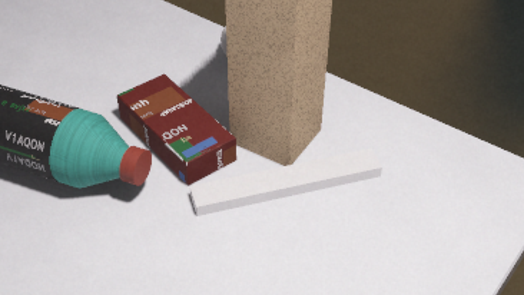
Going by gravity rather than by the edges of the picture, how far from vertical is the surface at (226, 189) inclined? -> 90°
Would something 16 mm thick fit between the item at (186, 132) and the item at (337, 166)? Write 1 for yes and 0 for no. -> 0
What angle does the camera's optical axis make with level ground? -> 43°
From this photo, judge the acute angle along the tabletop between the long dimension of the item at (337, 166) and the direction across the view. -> 17°
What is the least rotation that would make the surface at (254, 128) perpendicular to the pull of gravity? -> 90°
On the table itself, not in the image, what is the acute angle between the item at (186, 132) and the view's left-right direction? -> 52°
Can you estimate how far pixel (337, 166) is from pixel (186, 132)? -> 131 mm
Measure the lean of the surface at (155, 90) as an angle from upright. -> 90°
